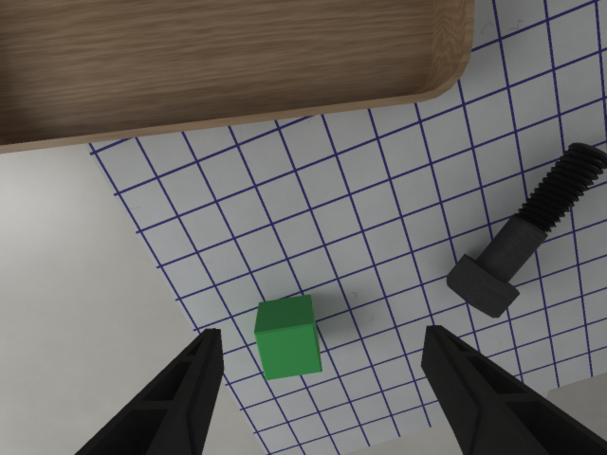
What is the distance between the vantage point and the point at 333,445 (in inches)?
9.73

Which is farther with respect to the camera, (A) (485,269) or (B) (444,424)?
(B) (444,424)

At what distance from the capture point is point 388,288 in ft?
0.680

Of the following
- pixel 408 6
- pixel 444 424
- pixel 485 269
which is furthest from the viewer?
pixel 444 424

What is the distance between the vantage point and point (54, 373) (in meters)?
0.220

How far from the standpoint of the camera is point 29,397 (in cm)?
22.5

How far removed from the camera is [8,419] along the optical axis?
0.230 metres

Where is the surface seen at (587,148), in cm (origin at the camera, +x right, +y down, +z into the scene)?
(13.6, -3.8, 16.3)

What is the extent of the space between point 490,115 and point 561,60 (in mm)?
41

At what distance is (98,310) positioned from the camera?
206mm

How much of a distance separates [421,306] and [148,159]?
0.180 meters

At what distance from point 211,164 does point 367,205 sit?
0.088 metres

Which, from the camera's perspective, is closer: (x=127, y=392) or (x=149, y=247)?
(x=149, y=247)

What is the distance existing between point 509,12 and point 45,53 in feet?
0.718

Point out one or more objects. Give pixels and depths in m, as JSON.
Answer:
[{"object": "block", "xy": [287, 337], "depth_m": 0.178}, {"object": "bolt", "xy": [525, 231], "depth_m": 0.173}]

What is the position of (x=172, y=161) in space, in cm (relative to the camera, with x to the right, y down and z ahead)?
(-6.9, -3.5, 17.8)

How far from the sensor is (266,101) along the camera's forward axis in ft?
0.550

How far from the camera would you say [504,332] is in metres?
0.221
